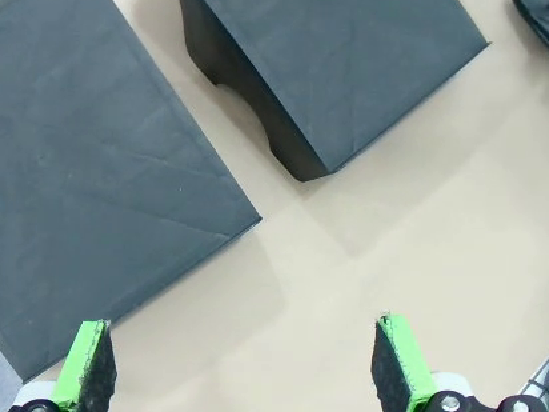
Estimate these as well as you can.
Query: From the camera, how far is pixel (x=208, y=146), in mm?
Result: 337 millimetres
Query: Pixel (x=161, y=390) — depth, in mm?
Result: 367 millimetres
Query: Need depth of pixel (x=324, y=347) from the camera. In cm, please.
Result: 39.1 centimetres
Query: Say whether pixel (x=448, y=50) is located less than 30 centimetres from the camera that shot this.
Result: no
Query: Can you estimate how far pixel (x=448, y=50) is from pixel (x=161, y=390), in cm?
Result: 38.1 centimetres
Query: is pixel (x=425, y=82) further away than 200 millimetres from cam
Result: yes
